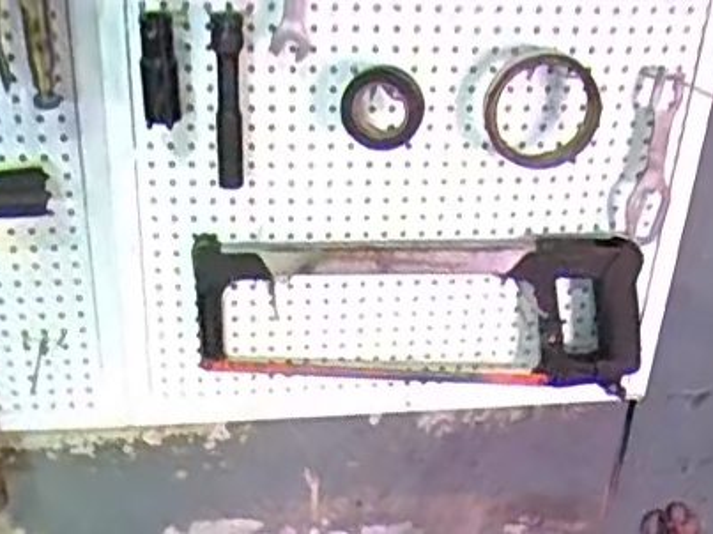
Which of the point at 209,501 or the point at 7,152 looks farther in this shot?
the point at 209,501

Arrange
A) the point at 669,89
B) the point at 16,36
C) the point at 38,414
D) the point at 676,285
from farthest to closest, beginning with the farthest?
the point at 676,285 → the point at 38,414 → the point at 669,89 → the point at 16,36

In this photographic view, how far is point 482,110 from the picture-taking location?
0.82 meters

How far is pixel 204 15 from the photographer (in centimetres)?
74.1

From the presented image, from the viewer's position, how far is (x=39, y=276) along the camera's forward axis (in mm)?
840

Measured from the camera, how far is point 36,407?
908 millimetres

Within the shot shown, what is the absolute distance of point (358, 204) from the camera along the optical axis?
85.2 cm

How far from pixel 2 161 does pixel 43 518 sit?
1.448ft

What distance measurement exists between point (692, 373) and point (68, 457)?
65.5 cm

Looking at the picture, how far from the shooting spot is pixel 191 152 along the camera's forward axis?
0.81m

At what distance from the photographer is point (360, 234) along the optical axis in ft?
2.86

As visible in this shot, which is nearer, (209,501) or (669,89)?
(669,89)

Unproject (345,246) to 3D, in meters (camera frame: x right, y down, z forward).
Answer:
(-0.009, -0.018, 0.859)

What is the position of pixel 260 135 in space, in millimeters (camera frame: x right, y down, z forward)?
(-77, -106, 802)

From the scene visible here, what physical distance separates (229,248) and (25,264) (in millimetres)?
169

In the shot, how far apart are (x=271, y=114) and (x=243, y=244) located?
12.0 cm

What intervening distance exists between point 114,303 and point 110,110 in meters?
0.18

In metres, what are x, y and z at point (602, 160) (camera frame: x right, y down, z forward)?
(0.214, -0.093, 0.869)

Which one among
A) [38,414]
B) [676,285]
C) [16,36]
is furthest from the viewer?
[676,285]

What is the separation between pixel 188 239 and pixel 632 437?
21.33 inches

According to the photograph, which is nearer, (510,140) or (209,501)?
(510,140)

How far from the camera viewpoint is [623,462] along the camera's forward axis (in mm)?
1099

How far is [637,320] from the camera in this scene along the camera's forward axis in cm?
91.6
